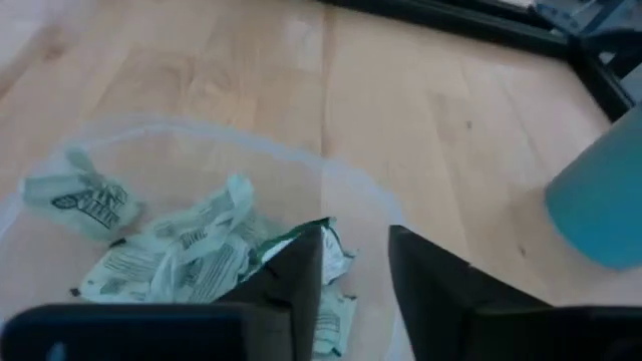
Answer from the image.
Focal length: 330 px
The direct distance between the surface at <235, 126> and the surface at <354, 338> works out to 14.5 cm.
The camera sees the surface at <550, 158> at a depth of 27.3 cm.
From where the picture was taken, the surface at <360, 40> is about 31.1 cm away.
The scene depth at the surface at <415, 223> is 20.3 cm.
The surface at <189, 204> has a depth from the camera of 17.0 cm.
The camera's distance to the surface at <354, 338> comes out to 15.6 cm.
